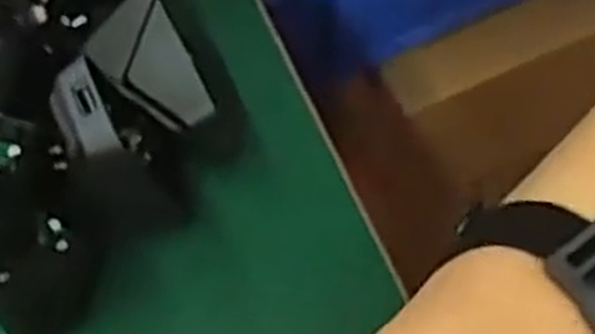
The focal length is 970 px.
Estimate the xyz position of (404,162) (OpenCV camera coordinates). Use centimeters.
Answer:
(8.5, -0.3, 77.2)

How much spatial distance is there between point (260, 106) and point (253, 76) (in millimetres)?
15

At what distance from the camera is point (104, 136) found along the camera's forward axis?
0.303 meters

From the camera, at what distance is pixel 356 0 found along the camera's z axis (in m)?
0.692

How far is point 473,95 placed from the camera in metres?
0.761

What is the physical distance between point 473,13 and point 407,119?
0.354 ft

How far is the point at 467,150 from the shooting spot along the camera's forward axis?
2.540 feet

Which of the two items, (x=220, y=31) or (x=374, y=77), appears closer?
(x=220, y=31)

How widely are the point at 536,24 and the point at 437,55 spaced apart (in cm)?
8.4

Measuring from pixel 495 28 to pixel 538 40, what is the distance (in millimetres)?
37

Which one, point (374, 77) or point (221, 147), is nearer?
point (221, 147)

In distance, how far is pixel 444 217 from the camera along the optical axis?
2.560ft

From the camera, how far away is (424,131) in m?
0.771

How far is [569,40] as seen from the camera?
765mm

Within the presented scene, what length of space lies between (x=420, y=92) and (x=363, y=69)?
53 millimetres

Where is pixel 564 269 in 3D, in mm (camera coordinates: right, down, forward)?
(76, 29, 276)

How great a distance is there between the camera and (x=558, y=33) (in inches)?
30.61

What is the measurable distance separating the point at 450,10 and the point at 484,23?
34 millimetres

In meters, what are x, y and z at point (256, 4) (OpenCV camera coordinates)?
(-0.018, -0.069, 0.420)

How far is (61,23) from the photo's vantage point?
1.280 ft
